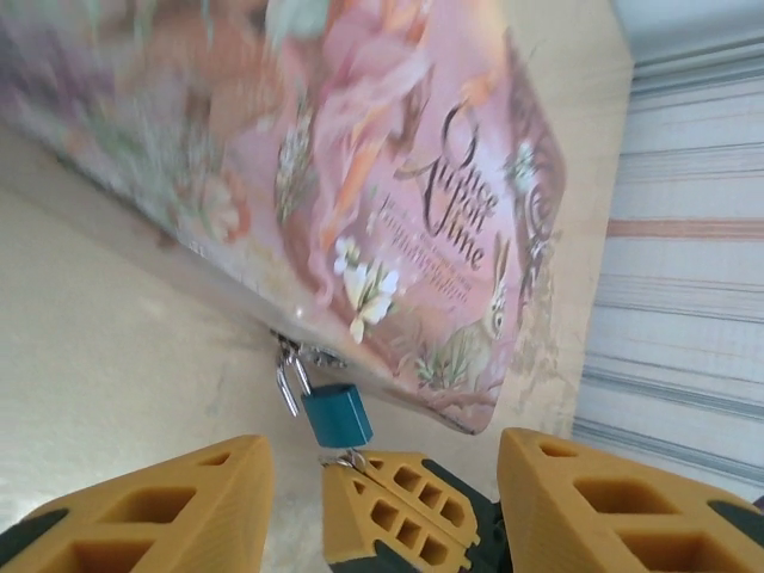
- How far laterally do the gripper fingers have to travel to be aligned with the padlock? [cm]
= 2.0 to the left
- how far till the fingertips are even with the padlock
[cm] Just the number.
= 7.5
